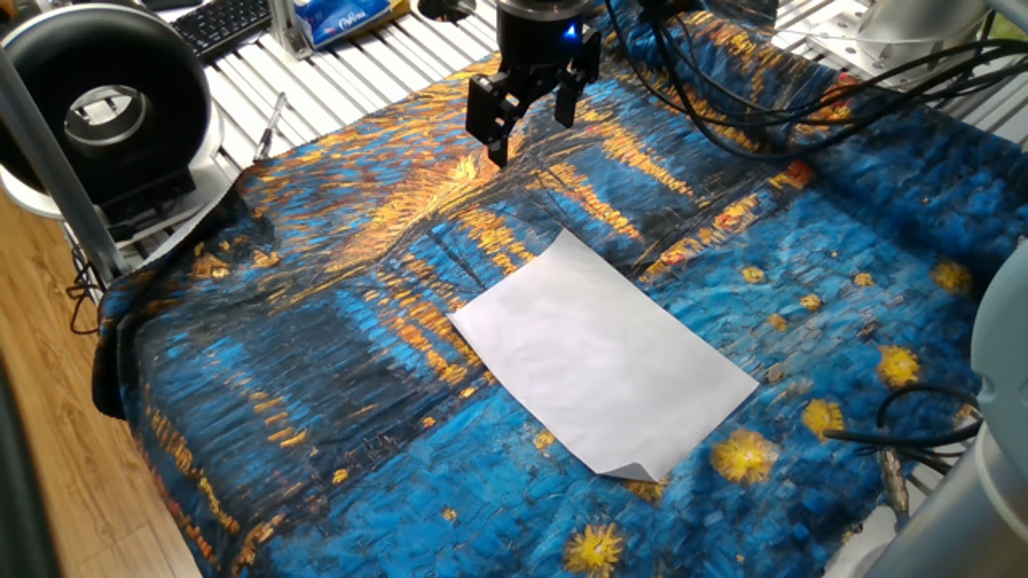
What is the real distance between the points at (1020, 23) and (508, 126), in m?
0.41
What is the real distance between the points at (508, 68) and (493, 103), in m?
0.03
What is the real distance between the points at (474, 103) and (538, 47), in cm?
7.6
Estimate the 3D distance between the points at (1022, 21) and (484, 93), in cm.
39.0
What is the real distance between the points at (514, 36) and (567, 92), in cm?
12.6
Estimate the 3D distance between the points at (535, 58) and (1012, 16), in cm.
35.2
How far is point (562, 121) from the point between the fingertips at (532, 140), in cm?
4.2
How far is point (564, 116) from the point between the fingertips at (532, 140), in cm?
4.3
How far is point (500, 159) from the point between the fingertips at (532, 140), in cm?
5.0
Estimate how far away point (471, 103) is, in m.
0.66
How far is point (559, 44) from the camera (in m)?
0.62
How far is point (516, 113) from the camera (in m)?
0.67
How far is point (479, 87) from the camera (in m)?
0.64
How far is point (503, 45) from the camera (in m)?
0.63
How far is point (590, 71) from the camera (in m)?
0.71
